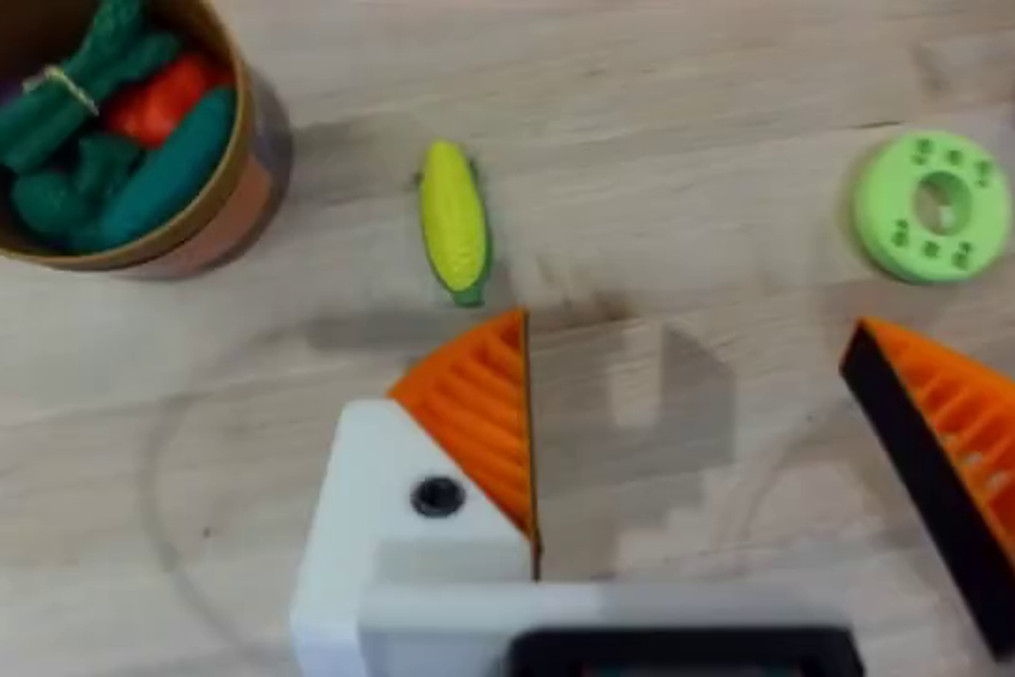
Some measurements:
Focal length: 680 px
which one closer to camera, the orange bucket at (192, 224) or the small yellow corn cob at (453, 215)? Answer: The orange bucket
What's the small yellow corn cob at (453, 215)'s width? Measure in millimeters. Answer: 37 mm
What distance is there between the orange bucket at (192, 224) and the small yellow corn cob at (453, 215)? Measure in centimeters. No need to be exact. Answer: 13 cm
